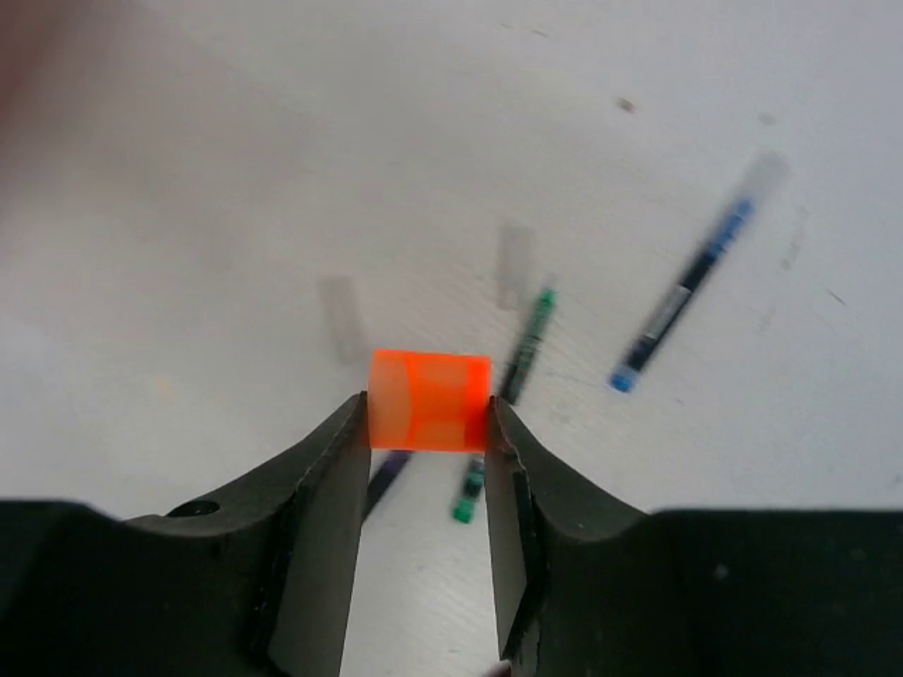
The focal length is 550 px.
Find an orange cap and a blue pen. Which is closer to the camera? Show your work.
Orange cap: pixel (428, 398), depth ≈ 14.2 cm
Blue pen: pixel (769, 169), depth ≈ 27.7 cm
Compare the depths: 14.2 < 27.7
Answer: orange cap
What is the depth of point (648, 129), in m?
0.273
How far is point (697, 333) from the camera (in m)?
0.272
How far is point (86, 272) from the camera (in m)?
0.251
